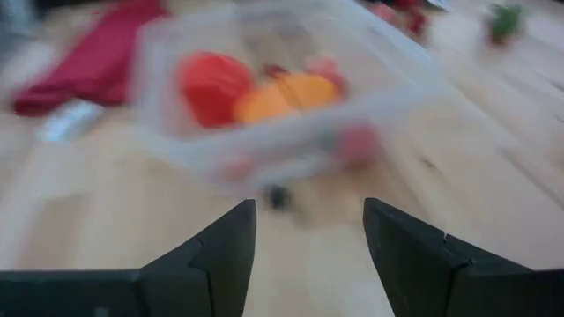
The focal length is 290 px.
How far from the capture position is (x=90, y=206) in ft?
0.661

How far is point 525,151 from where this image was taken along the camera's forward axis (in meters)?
0.200

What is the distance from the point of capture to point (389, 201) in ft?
0.601

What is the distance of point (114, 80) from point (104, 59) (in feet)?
0.130

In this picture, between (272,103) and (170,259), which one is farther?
(272,103)

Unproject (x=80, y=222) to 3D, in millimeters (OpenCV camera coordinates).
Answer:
(-138, 43, 193)

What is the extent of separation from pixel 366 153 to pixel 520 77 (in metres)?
0.187

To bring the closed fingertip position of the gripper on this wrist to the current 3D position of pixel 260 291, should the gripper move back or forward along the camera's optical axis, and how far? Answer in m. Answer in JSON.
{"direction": "forward", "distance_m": 0.043}

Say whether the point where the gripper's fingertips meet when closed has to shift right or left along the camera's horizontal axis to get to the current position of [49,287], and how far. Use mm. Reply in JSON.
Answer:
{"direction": "left", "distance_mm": 39}

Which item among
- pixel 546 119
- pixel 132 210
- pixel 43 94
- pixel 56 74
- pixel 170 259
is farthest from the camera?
pixel 56 74

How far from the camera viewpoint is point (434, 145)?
21.2 cm

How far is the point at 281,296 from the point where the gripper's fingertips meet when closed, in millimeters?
68

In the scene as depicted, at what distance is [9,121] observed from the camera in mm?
285

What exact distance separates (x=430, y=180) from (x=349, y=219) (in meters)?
0.064

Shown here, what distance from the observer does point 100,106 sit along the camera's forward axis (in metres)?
0.283

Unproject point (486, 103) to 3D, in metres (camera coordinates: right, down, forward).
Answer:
(0.172, -0.048, 0.240)

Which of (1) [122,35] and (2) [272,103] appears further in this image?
(1) [122,35]

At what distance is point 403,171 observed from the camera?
0.199 meters

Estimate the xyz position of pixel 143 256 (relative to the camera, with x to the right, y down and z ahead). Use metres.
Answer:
(-0.085, 0.059, 0.172)

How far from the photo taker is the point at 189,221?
0.611ft

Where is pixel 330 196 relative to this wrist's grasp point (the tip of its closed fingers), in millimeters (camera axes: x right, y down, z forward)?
(21, 6, 80)

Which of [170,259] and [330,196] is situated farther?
[330,196]

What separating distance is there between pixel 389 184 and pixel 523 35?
0.900 feet

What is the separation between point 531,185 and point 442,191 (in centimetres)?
5.6

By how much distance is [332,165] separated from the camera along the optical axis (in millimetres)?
201

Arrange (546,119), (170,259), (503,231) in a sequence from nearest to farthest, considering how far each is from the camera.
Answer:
(170,259) → (503,231) → (546,119)
